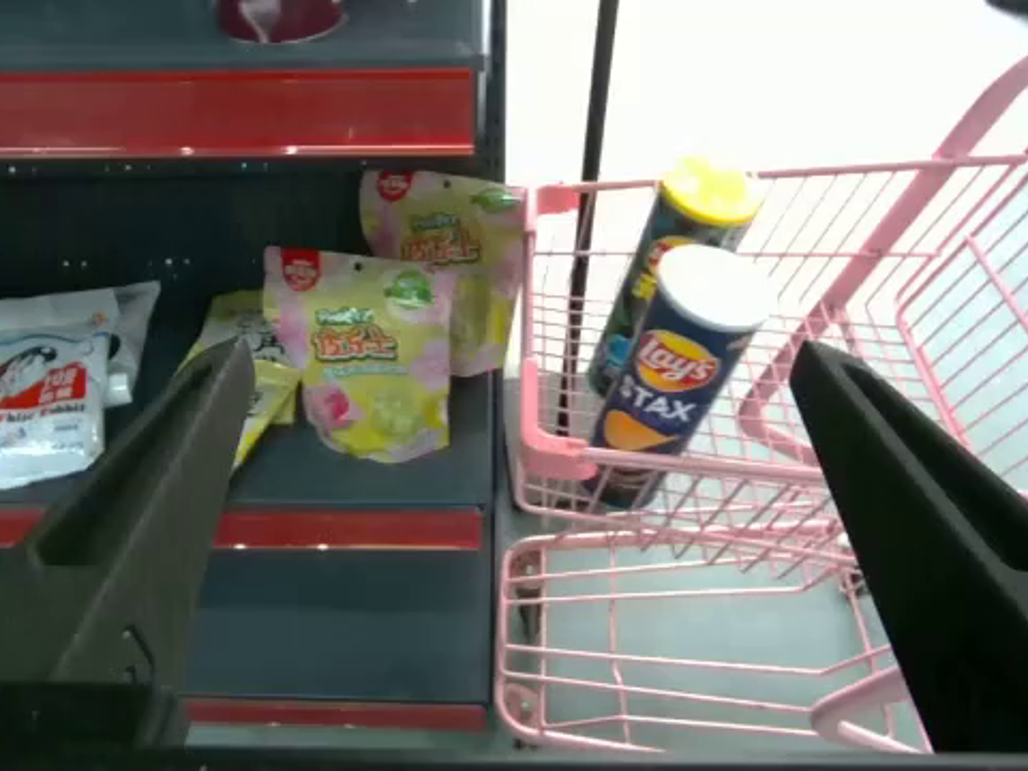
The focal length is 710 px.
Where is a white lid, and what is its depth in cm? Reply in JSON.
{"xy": [714, 285], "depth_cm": 40.6}
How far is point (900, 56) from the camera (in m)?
2.588
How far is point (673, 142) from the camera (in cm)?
221.9
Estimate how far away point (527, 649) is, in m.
0.944
